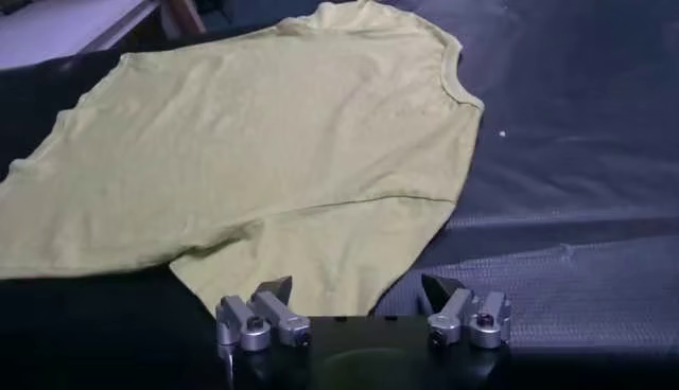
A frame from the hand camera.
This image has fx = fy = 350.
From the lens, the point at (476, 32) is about 0.454 metres away.
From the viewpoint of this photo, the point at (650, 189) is 0.260 metres away.
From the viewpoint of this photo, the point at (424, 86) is 0.395 metres away.
